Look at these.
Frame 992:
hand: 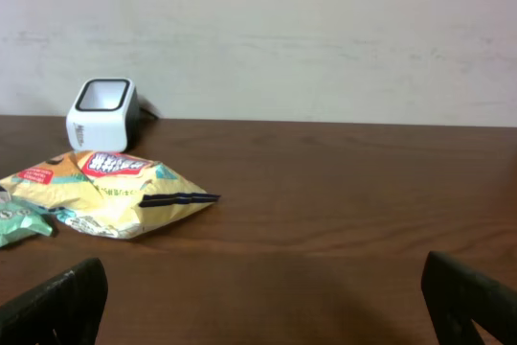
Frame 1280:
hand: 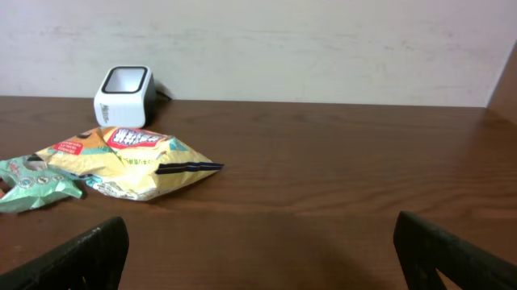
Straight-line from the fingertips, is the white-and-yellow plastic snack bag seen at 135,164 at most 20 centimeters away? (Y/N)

N

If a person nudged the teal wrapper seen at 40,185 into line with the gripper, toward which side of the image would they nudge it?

right

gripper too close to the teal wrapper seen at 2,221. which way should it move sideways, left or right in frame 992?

right

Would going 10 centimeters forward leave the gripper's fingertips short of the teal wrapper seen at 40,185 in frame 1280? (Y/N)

Y

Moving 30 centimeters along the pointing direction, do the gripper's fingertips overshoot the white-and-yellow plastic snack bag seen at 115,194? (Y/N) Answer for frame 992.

Y

